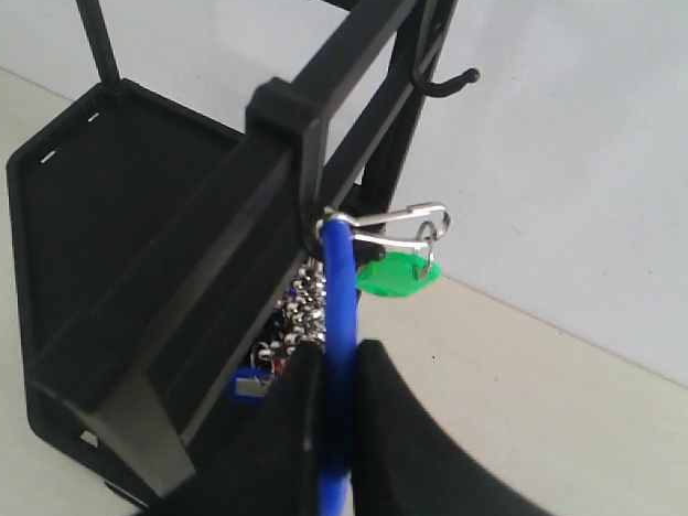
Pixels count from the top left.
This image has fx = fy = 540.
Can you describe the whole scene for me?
A black frame with bars, hooks and a tray stands on a pale surface in front of a plain, light wall. A metal clip with a green piece attached hangs near the middle, by the tip of a blue rod that reaches up from the bottom edge. Behind the bars there is a cluster of small shiny metal pieces and something blue.

How far is the hook located at (280,107) from me, looking through this camera? (Unit: centimeters) Format: JSON
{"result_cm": 11}

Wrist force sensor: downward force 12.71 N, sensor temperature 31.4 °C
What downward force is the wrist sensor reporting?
The wrist sensor reports a downward force of 12.71 N.

Say the depth of point (73,439). (Unit: centimeters) Format: JSON
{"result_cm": 28}

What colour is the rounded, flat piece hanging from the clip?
It is bright green.

distance from camera to point (191,31)? (Unit: centimeters) Format: JSON
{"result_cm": 45}

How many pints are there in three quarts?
Six pints

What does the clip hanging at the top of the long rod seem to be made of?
Shiny metal

